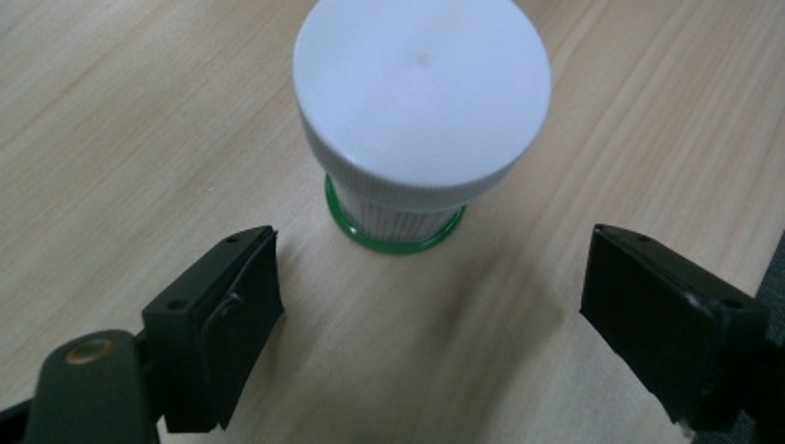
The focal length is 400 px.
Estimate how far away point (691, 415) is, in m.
0.063
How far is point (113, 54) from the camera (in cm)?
11.8
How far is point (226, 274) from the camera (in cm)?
6.9
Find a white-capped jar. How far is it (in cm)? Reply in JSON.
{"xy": [423, 111], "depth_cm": 6.0}
